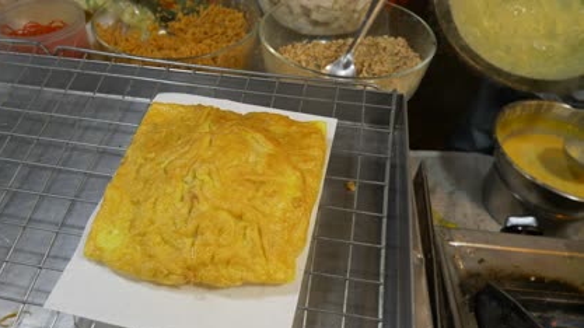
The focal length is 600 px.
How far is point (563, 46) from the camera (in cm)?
72.6
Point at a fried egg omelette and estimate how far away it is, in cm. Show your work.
Pixel: (210, 198)
Edges: (87, 240), (322, 161)
Size in pixels = √((322 - 87)² + (240 - 161)²) = 248 px
True size ≈ 22.0 cm
Distance from the camera = focal length · true size / size in pixels = 600 · 22.0 / 248 = 53.2 cm
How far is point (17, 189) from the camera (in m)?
0.60
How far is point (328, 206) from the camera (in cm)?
58.2
